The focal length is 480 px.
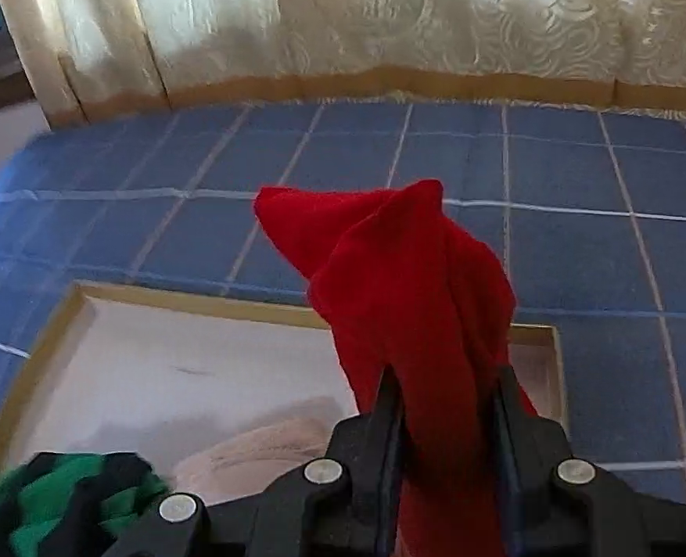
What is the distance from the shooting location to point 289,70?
1.487 feet

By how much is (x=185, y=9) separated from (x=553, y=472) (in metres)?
0.505

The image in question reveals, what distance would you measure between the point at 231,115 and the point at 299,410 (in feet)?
1.184

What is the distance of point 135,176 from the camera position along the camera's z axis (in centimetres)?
44.3

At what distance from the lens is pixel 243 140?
44.5 cm

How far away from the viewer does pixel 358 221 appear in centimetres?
12.0

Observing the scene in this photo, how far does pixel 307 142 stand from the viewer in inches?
16.54

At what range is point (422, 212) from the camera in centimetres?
11.5

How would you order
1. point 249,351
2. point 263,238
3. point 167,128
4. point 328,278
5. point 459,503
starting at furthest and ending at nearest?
point 167,128, point 263,238, point 249,351, point 328,278, point 459,503

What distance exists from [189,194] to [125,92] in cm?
25.4

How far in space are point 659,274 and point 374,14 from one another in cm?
31.9

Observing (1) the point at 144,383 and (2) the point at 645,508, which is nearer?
(2) the point at 645,508

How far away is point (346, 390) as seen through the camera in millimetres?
235

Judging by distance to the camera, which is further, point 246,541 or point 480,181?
point 480,181

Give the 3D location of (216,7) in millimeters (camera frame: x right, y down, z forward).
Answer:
(-138, -261, 412)

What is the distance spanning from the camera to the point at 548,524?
0.218 feet

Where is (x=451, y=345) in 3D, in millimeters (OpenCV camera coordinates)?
(23, 15, 101)

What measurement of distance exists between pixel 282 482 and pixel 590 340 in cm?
20.8

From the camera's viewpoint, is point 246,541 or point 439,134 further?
point 439,134

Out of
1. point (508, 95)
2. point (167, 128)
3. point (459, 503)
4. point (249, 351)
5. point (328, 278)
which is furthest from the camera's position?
point (167, 128)

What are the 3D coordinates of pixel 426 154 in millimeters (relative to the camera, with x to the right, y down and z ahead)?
(66, -100, 374)

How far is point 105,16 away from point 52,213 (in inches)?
8.81

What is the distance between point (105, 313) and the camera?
30.0cm
